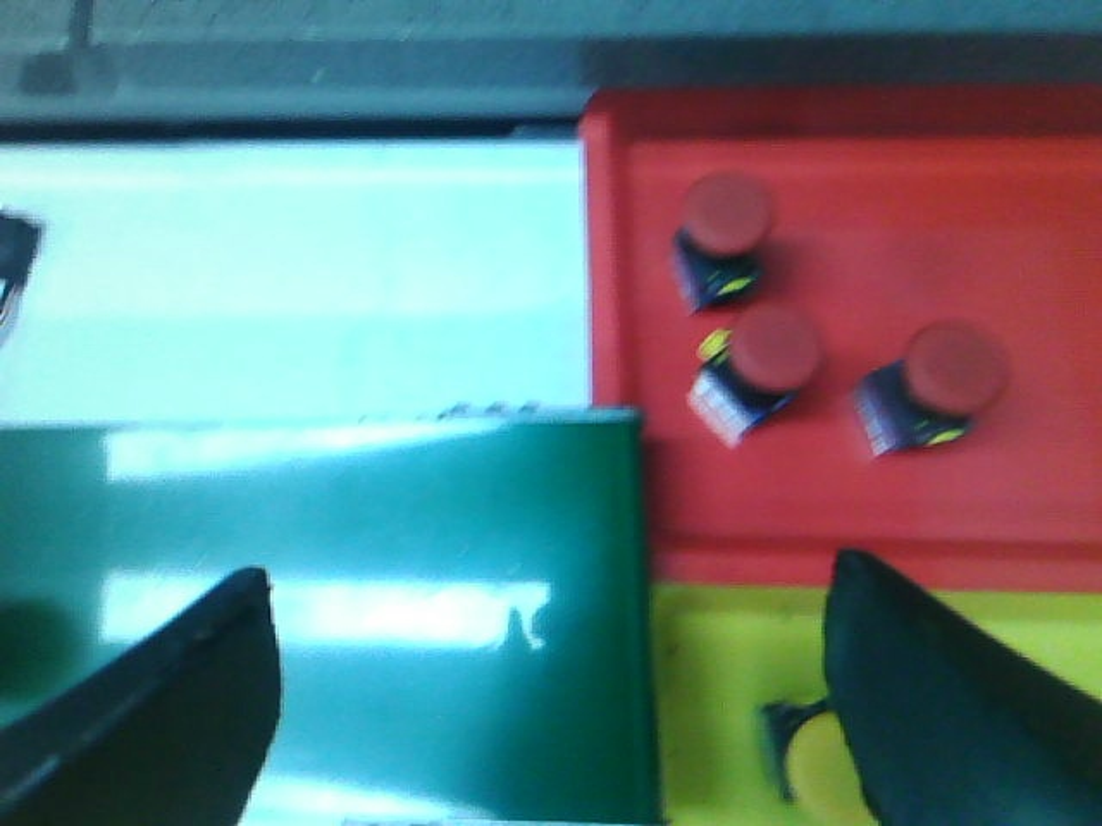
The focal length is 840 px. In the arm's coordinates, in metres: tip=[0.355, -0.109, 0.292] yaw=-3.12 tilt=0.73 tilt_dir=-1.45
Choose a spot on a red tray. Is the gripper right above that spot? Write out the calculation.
Red tray: at (1035, 498)
Where the gripper would land: (612, 679)
Gap right in the picture ≈ 0.190 m
Gap up in the picture ≈ 0.073 m
Picture right, in the arm's axes = (cos(yaw), sin(yaw)) = (cos(-3.12), sin(-3.12)) = (-1.000, -0.022)
Picture up, in the arm's axes = (-sin(yaw), cos(yaw)) = (0.022, -1.000)
Move = gap right × picture right + gap up × picture up = 0.190 × (-1.000, -0.022) + 0.073 × (0.022, -1.000) = (-0.188, -0.077) m
Goal = tip + move = (0.355, -0.109) + (-0.188, -0.077) = (0.167, -0.186) m
Length of the move = √((-0.188)² + (-0.077)²) = 0.203 m
Lined up (within 0.02 m)? 0.203 ≥ 0.02, so no
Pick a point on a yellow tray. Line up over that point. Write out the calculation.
Yellow tray: at (722, 671)
Where the gripper would land: (612, 679)
Gap right in the picture ≈ 0.045 m
Gap up in the picture ≈ 0.004 m
Picture right, in the arm's axes = (cos(yaw), sin(yaw)) = (cos(-3.12), sin(-3.12)) = (-1.000, -0.022)
Picture up, in the arm's axes = (-sin(yaw), cos(yaw)) = (0.022, -1.000)
Move = gap right × picture right + gap up × picture up = 0.045 × (-1.000, -0.022) + 0.004 × (0.022, -1.000) = (-0.045, -0.005) m
Goal = tip + move = (0.355, -0.109) + (-0.045, -0.005) = (0.310, -0.114) m
Length of the move = √((-0.045)² + (-0.005)²) = 0.045 m
Already lined up (within 0.02 m)? 0.045 ≥ 0.02, so no
